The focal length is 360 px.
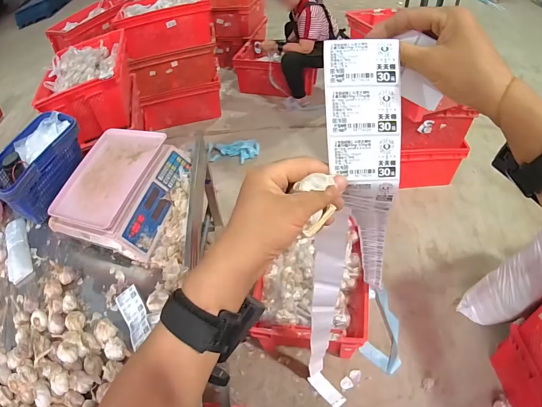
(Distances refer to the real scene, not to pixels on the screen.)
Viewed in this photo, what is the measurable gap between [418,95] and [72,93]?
1502 mm

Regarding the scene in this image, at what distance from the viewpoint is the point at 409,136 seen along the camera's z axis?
172.9 centimetres

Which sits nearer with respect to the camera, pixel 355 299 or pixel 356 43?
pixel 356 43

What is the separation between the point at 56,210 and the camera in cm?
82.3

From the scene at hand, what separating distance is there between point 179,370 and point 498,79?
12.85 inches

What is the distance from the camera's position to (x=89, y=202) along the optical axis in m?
0.820

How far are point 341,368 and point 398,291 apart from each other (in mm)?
498

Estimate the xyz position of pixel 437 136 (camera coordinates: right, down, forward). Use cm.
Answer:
(87.8, -36.9, 174.6)

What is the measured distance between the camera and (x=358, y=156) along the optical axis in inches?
11.90

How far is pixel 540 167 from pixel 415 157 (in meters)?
1.704

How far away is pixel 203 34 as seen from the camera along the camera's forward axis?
83.82 inches

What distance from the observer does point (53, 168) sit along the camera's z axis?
972 millimetres

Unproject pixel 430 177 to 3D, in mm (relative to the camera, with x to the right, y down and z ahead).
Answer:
(912, -157, 1924)

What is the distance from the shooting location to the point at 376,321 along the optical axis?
1.519 metres

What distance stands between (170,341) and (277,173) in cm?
16.1

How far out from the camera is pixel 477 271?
1.700m

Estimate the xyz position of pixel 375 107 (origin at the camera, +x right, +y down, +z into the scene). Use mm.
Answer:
(84, -80, 280)

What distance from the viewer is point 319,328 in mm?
968

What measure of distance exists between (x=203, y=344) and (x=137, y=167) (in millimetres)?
752
